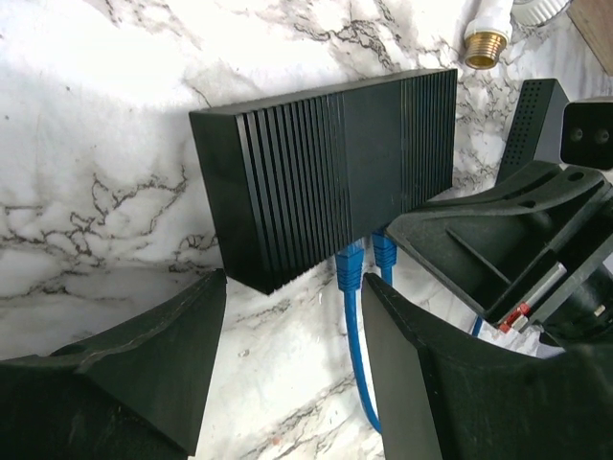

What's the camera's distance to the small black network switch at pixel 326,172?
approximately 0.144 meters

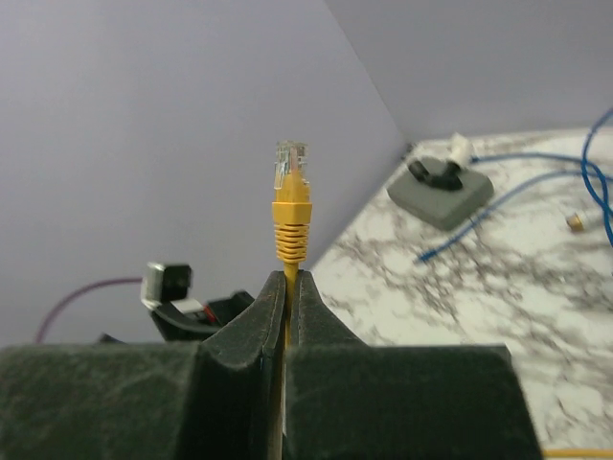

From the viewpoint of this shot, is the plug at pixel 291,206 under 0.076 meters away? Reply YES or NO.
NO

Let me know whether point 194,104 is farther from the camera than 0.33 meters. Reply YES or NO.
YES

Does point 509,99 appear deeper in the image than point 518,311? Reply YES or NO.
YES

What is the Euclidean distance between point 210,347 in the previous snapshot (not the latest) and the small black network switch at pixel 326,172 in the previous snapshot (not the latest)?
approximately 0.075 meters

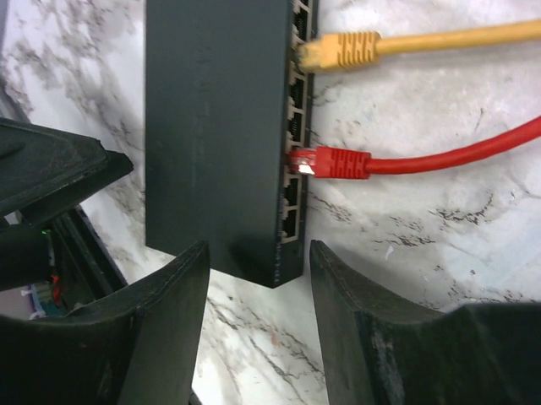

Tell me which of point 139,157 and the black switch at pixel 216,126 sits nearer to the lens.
the black switch at pixel 216,126

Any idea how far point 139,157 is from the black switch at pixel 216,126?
approximately 0.111 meters

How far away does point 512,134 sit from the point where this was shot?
approximately 0.104 meters

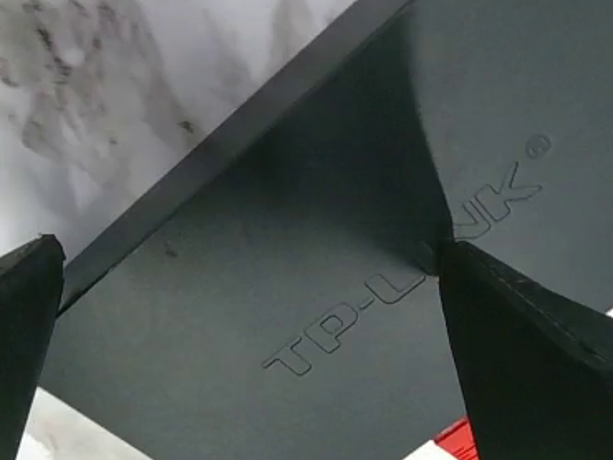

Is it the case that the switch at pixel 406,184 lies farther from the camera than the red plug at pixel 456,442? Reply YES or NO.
NO

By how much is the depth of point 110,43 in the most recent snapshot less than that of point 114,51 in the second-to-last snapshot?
0.112 meters

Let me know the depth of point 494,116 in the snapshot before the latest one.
approximately 0.114 meters

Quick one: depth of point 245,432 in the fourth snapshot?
approximately 0.169 meters

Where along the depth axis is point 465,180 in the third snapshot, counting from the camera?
approximately 0.121 meters

